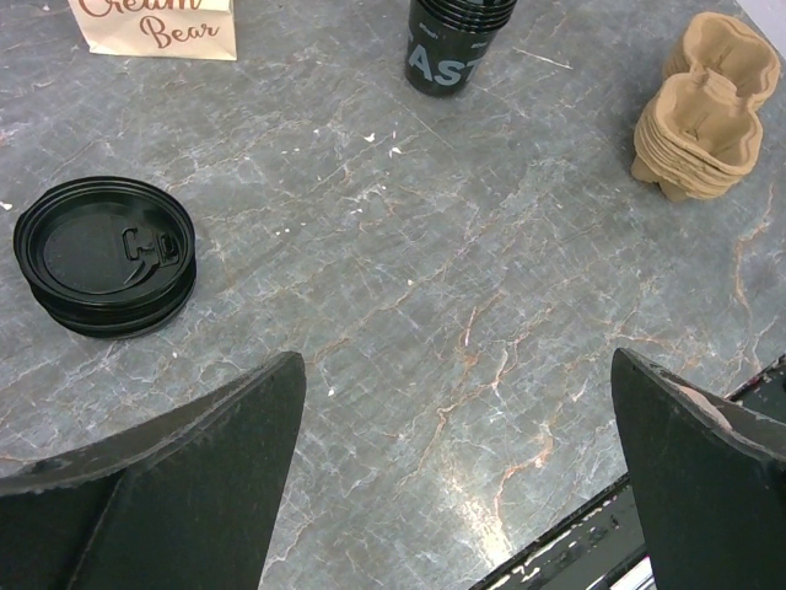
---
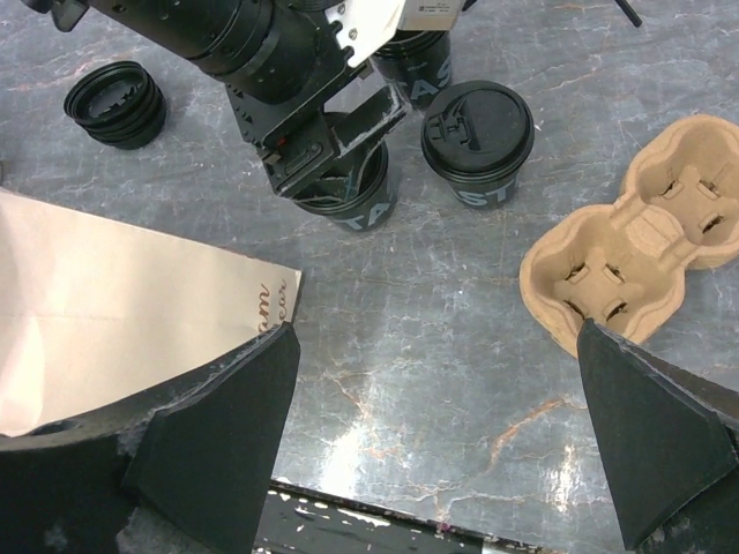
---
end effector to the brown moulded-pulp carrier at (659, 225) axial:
0.183 m.
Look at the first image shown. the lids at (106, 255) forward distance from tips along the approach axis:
0.146 m.
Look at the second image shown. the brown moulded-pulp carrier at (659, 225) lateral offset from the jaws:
Right 0.164 m.
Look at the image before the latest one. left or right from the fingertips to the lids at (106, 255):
Left.
